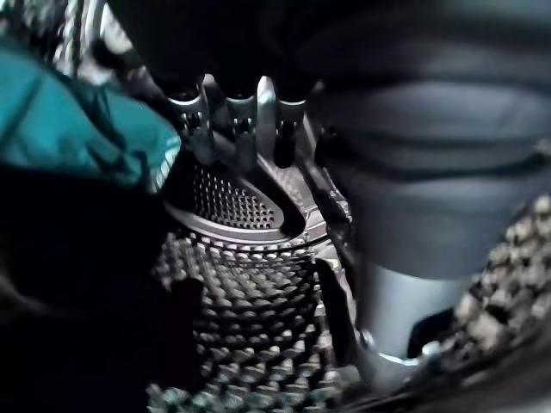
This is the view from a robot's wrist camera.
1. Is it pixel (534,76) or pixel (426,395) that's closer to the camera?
pixel (534,76)
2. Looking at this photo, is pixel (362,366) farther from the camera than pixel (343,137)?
yep
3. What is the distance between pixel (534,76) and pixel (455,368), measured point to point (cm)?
around 8.2 cm
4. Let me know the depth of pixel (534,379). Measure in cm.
around 7.2 cm
